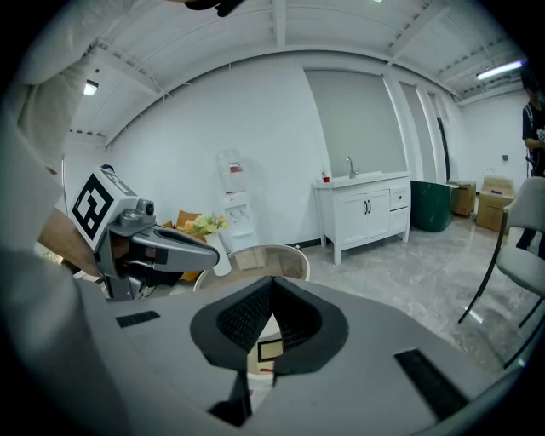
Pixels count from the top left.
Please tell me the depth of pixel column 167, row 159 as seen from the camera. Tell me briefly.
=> Approximately 4.8 feet.
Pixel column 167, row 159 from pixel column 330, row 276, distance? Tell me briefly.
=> ~8.2 feet
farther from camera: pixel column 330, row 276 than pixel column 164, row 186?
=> No
